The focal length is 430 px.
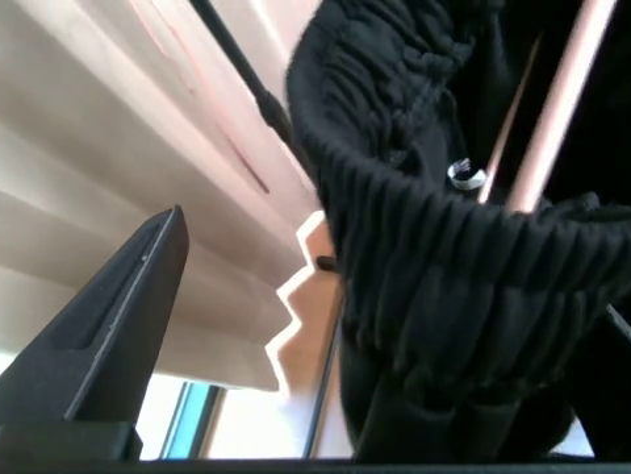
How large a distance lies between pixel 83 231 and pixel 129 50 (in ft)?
0.918

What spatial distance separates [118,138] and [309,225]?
0.725 m

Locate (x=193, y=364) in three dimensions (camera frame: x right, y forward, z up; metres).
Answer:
(-0.257, 0.900, -0.269)

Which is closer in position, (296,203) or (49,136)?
(49,136)

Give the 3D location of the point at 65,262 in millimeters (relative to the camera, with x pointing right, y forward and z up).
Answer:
(-371, 630, -38)

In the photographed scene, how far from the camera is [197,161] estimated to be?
2.673 ft

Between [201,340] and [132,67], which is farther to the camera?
[201,340]

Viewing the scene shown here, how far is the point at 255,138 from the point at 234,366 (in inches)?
21.87

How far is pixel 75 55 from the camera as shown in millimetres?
571

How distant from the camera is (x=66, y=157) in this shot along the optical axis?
1.933 ft

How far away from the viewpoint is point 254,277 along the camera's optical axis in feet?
3.679

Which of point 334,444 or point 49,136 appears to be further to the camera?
point 334,444

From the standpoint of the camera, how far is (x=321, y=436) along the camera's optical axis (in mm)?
1175

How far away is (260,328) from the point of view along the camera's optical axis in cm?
120.2

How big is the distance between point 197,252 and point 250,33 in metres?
0.448

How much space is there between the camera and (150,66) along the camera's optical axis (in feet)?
2.217

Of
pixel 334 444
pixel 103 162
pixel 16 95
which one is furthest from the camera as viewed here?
pixel 334 444

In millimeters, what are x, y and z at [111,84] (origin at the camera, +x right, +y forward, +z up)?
(-300, 625, 224)

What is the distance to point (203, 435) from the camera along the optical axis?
4.204 ft

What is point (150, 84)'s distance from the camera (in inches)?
26.80

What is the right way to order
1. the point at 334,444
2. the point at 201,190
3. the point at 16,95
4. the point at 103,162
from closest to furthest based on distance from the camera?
the point at 16,95
the point at 103,162
the point at 201,190
the point at 334,444

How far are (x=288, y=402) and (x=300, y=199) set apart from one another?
0.593 metres

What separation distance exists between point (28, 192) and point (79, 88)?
0.158 m
